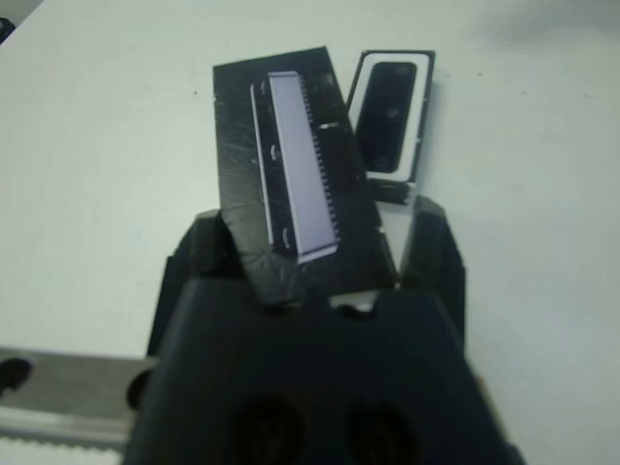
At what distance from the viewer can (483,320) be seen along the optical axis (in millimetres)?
132

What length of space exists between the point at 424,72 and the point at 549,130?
80 mm

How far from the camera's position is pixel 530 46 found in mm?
190

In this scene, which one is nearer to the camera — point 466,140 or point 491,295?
point 491,295

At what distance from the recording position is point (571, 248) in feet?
0.449

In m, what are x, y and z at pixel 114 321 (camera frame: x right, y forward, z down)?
(-0.104, 0.167, 0.051)

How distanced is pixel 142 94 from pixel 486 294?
11.52 inches

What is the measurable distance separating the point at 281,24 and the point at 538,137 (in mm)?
217

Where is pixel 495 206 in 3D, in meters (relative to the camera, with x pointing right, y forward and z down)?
(0.108, 0.152, -0.015)

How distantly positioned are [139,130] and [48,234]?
0.336 ft

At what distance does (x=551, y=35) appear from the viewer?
0.625 ft

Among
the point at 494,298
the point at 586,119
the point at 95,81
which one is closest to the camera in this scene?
the point at 494,298

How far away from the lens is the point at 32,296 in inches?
7.29

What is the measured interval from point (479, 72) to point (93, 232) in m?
0.283

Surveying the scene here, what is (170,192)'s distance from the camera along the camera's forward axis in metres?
0.199

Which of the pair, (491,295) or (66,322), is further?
(66,322)

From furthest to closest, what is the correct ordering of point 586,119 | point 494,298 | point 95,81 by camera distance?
point 95,81, point 586,119, point 494,298

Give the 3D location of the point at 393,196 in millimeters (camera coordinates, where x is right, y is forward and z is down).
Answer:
(55, 157, -21)

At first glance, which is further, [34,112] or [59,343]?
[34,112]

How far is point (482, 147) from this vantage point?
0.167 metres

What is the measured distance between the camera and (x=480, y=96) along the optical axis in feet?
0.596

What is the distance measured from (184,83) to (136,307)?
187 millimetres

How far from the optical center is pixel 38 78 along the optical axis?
30.1cm
